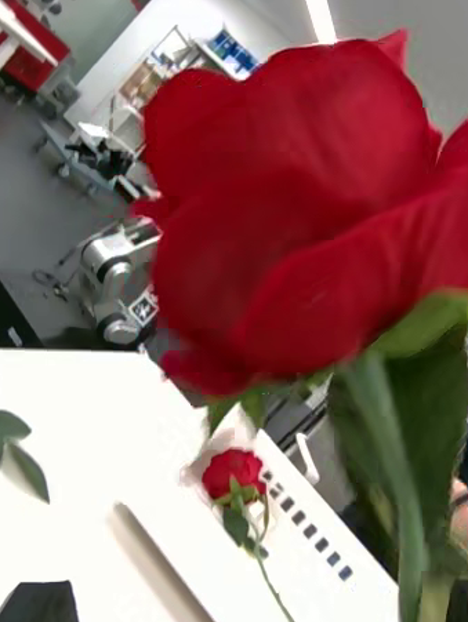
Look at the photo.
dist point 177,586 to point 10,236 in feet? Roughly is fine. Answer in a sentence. My estimate is 9 feet.
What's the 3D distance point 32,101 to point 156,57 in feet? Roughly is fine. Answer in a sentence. I get 5 feet.
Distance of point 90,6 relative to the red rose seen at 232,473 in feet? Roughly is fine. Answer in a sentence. I'd say 21 feet.
